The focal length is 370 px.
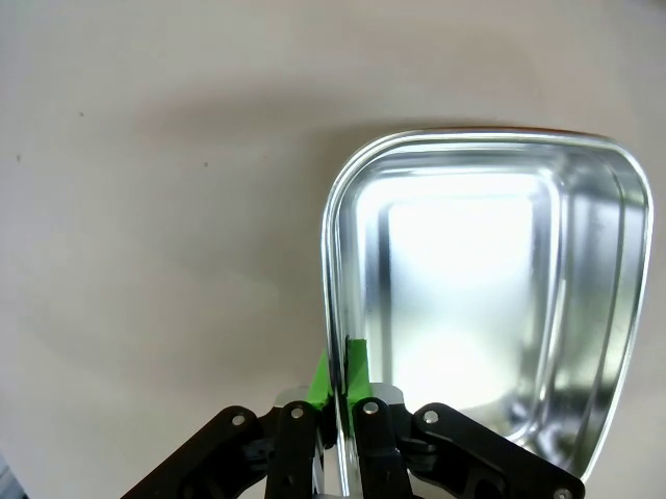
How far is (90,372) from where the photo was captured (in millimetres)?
183

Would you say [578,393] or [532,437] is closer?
[578,393]

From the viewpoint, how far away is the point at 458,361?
18.5 cm

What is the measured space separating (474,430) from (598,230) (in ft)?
0.414

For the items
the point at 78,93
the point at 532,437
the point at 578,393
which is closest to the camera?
the point at 78,93

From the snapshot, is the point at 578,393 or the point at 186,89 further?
the point at 578,393

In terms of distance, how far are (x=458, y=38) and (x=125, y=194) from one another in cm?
17.2

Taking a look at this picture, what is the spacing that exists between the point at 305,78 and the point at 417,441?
14.5 centimetres

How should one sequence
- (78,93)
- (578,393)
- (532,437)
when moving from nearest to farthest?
(78,93) < (578,393) < (532,437)

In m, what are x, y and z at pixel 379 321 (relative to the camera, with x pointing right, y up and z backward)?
(0.018, -0.025, -0.172)

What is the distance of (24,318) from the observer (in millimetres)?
170

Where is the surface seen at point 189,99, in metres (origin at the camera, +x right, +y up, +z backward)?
(-0.067, 0.076, -0.147)

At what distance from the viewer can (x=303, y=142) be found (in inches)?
6.14

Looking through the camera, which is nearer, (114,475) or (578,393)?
(578,393)

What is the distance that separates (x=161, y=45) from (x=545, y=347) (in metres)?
0.250

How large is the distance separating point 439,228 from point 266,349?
0.103 meters

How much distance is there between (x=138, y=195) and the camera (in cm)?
15.7

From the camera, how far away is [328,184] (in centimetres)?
16.2

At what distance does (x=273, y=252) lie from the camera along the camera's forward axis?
0.169 meters

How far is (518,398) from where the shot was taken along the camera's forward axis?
193 mm

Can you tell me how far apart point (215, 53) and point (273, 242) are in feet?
0.299

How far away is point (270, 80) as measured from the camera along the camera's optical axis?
14.7 cm

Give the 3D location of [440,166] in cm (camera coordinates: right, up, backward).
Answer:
(4.3, 4.4, -15.4)
